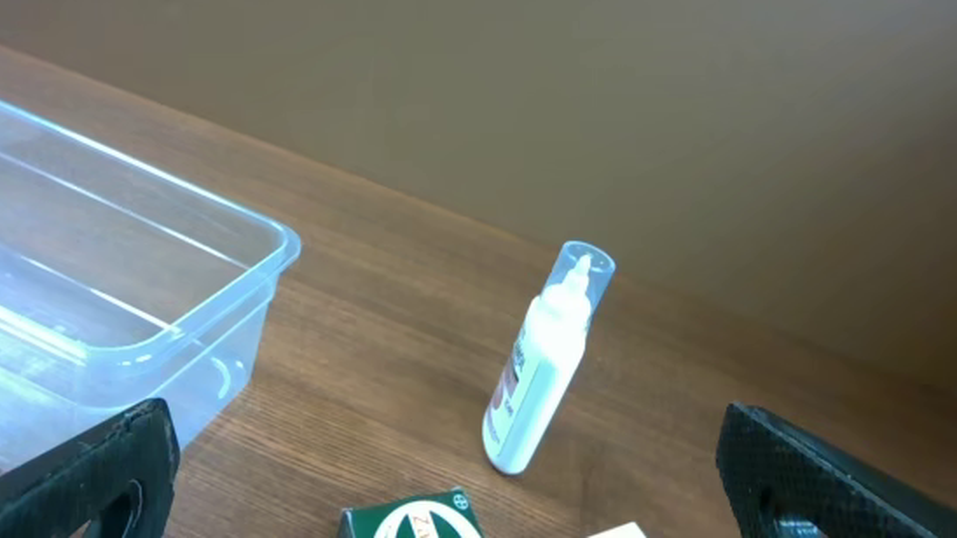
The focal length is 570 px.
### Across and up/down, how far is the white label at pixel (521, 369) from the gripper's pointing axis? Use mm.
right by 31 mm and down by 134 mm

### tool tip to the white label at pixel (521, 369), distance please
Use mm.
226 mm

